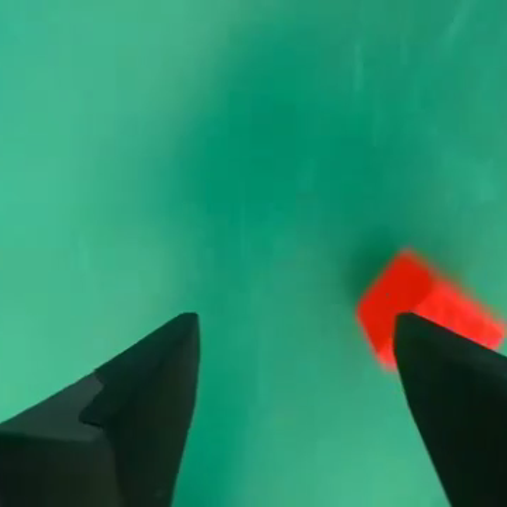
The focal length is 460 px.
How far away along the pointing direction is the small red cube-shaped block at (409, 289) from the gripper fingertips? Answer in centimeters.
Roughly 4.8 centimeters.

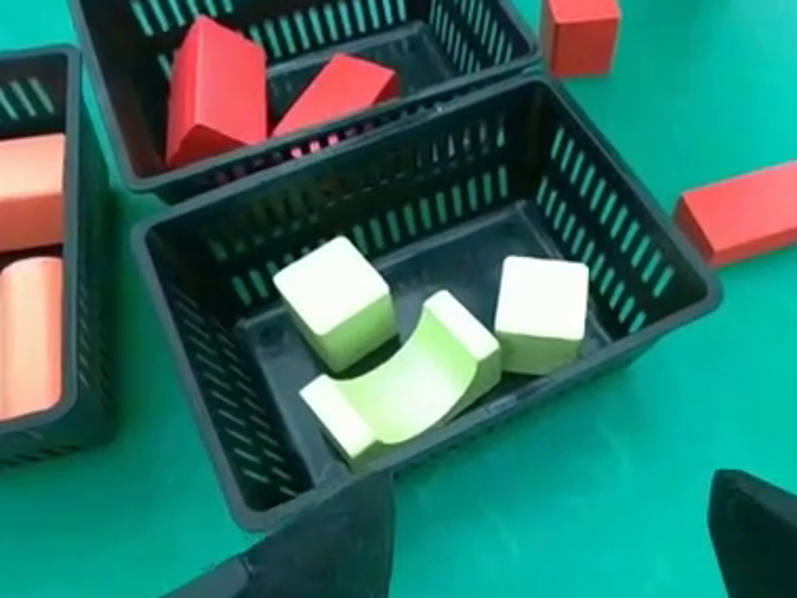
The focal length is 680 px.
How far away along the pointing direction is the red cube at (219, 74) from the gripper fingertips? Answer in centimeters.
Roughly 18.7 centimeters.

